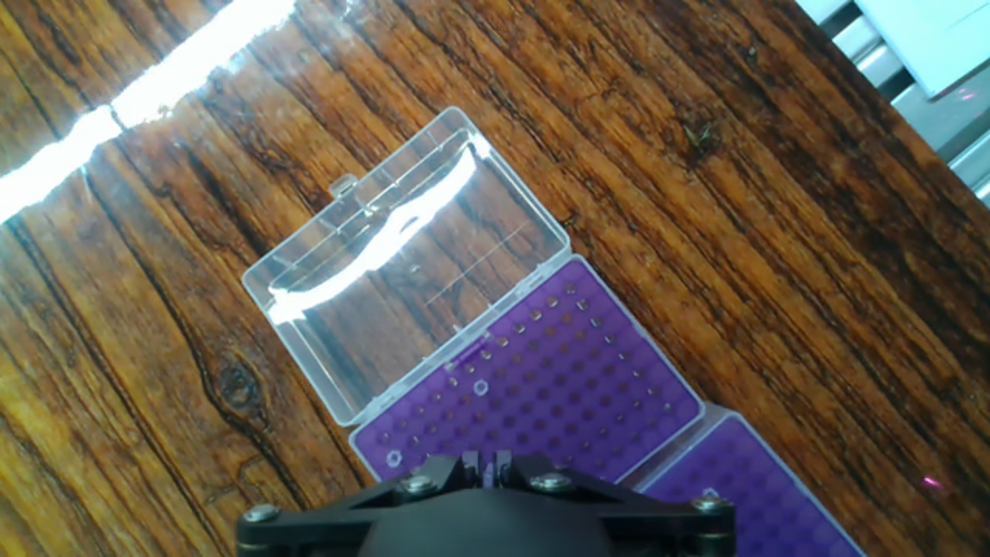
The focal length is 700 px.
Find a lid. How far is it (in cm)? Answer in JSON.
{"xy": [435, 232], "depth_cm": 33.3}
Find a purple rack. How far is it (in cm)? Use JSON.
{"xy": [565, 389], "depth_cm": 28.1}
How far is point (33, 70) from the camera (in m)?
0.350
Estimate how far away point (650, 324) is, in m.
0.326
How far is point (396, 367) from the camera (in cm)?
33.0
